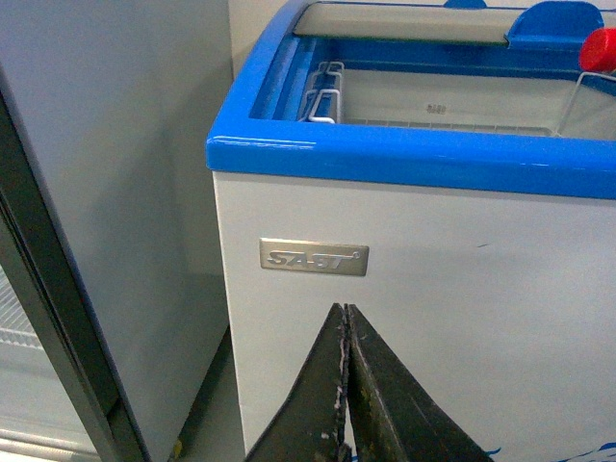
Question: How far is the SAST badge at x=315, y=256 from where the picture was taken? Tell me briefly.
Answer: The estimated depth of the SAST badge at x=315, y=256 from the camera is 263 mm.

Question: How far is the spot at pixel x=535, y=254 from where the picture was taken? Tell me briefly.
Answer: The estimated depth of the spot at pixel x=535, y=254 from the camera is 245 mm.

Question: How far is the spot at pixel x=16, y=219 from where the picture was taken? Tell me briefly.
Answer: The estimated depth of the spot at pixel x=16, y=219 from the camera is 346 mm.

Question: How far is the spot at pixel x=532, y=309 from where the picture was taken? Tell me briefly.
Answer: The estimated depth of the spot at pixel x=532, y=309 from the camera is 269 mm.

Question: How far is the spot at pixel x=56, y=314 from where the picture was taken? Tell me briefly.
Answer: The estimated depth of the spot at pixel x=56, y=314 from the camera is 419 mm.

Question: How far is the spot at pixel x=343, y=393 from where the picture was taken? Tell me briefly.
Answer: The estimated depth of the spot at pixel x=343, y=393 from the camera is 69 mm.

